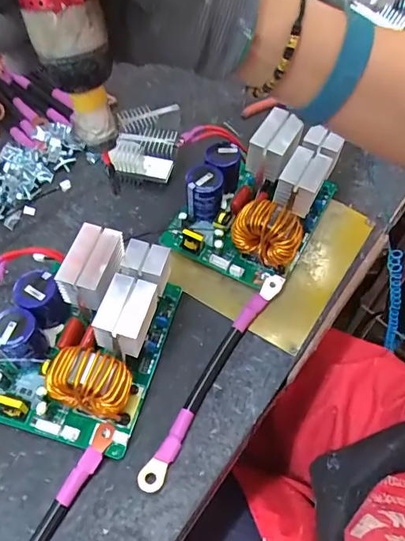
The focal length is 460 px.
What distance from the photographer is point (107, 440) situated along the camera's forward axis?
33.3cm

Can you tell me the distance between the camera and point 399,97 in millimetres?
285

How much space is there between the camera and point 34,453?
13.35 inches

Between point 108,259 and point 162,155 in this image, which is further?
point 162,155

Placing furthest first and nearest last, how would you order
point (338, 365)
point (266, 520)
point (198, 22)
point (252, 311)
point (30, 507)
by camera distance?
point (338, 365)
point (266, 520)
point (252, 311)
point (30, 507)
point (198, 22)

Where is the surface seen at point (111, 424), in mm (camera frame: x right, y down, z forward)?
(-67, 114, 342)

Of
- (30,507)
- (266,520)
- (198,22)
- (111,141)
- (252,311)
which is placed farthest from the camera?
(266,520)

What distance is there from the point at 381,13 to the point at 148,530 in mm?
607

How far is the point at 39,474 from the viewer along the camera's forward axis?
33.1cm

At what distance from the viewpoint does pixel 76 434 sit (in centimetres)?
33.6

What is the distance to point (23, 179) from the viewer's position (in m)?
0.477

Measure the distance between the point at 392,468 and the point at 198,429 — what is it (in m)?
0.212

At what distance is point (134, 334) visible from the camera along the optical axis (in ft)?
1.027

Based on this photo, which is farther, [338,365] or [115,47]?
[338,365]

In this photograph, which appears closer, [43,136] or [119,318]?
[119,318]

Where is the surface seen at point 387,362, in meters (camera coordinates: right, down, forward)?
(0.209, 0.103, 0.527)

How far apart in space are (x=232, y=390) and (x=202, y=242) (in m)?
0.133

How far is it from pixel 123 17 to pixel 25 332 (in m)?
0.224

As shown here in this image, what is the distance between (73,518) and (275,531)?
0.720ft

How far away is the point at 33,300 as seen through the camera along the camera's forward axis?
14.09 inches

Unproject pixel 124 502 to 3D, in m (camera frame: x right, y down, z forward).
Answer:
(-0.054, 0.161, 0.321)

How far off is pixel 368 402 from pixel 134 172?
0.341m

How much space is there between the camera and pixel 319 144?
0.408 metres
